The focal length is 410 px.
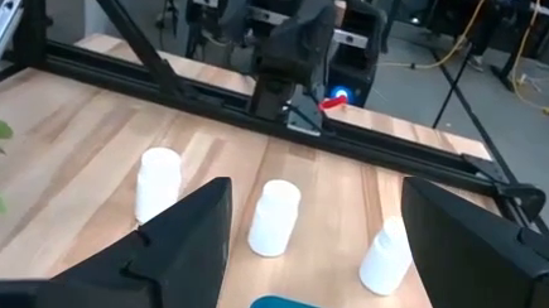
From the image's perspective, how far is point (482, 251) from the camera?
0.07 metres

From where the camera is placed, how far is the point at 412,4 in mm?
4673

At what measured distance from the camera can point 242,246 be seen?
0.42 metres

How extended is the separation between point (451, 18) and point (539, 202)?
4.61 meters

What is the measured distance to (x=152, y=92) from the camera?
61.1 centimetres

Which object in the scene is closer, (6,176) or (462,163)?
(6,176)

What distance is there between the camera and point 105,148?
1.645 ft

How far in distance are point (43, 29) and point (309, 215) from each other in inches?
18.27

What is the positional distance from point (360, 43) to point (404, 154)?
305 millimetres

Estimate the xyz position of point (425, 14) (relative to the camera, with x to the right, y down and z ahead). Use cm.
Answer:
(178.4, -164.1, 466.7)

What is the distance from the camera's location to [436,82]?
12.399 feet

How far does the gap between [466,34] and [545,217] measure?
2841 millimetres

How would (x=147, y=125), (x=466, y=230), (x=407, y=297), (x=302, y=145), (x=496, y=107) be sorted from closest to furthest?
1. (x=466, y=230)
2. (x=407, y=297)
3. (x=147, y=125)
4. (x=302, y=145)
5. (x=496, y=107)

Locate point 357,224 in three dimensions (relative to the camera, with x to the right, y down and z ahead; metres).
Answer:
(0.100, 0.083, 0.493)

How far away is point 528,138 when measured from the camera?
10.488ft

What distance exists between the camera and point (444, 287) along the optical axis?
85 millimetres

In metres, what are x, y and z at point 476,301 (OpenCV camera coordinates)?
(0.037, 0.027, 0.075)

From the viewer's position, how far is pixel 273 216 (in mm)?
391

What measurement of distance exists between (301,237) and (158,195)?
0.16 m

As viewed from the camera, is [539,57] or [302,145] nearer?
[302,145]

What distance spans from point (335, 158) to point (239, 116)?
15.4 cm

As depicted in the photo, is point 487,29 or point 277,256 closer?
point 277,256

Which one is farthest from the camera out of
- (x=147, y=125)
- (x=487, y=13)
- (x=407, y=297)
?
(x=487, y=13)
